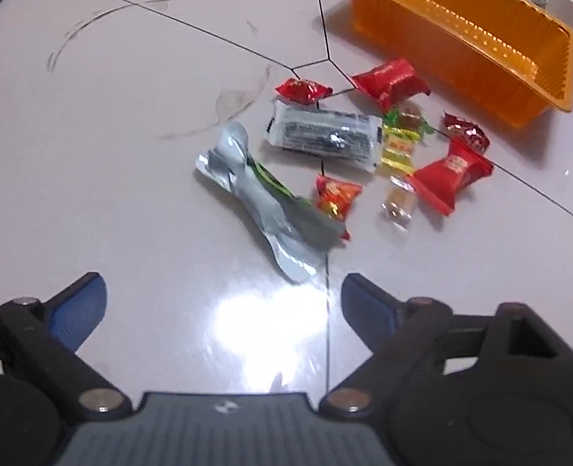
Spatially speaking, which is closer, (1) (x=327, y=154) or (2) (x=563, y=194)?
(1) (x=327, y=154)

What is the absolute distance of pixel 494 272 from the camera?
0.300 metres

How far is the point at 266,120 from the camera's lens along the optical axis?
33.8 cm

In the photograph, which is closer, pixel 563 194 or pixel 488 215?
pixel 488 215

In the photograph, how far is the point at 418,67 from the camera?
16.04 inches

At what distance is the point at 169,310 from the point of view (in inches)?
9.89

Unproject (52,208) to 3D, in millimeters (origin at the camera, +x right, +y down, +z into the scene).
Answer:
(-166, -14, 269)

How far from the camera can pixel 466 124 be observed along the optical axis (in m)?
0.350

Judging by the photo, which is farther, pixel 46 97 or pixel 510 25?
pixel 510 25

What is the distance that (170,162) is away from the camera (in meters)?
0.304

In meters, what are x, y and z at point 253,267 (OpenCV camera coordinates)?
(-0.021, 0.022, 0.274)

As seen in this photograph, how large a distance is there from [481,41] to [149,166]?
0.435 meters

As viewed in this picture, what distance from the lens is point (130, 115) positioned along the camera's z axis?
1.048ft

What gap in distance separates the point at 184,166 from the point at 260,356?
14.9 cm

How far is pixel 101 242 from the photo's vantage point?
0.865 feet

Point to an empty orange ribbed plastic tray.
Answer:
(459, 29)

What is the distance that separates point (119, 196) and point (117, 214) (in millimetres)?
15

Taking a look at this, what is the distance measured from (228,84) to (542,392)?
34.5cm
